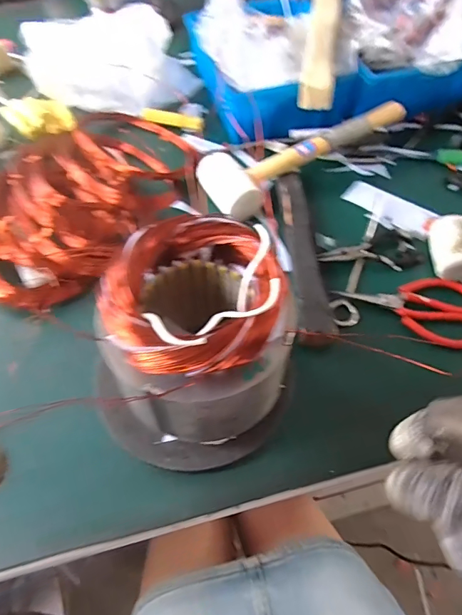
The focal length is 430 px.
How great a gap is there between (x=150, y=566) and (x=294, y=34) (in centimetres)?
76.4

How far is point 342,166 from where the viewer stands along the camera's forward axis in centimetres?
63.6

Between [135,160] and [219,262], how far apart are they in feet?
1.241

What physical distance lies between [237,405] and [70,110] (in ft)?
1.972

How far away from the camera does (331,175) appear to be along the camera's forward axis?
63.2 centimetres

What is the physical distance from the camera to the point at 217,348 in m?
0.286

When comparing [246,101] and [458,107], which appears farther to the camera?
[458,107]

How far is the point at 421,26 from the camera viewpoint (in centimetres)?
68.3

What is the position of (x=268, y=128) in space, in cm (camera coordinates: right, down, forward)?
(5.6, -26.9, 66.3)

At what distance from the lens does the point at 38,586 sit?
906 millimetres

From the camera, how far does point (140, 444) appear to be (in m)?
0.401

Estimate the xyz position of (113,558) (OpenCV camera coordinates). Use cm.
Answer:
(-27.3, 58.4, 98.6)

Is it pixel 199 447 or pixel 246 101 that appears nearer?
pixel 199 447

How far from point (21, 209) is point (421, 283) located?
48.1cm

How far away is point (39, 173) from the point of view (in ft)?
1.840

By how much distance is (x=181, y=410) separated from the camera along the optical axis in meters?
0.351

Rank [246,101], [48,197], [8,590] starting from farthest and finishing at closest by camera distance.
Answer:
[8,590]
[246,101]
[48,197]

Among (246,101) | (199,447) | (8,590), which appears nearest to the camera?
(199,447)

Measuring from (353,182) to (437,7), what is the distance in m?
0.298

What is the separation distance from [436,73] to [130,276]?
0.552 meters

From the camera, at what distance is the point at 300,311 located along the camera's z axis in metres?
0.476

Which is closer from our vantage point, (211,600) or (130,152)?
(211,600)

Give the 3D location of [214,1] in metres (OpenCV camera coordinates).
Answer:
(-0.025, -0.453, 0.656)
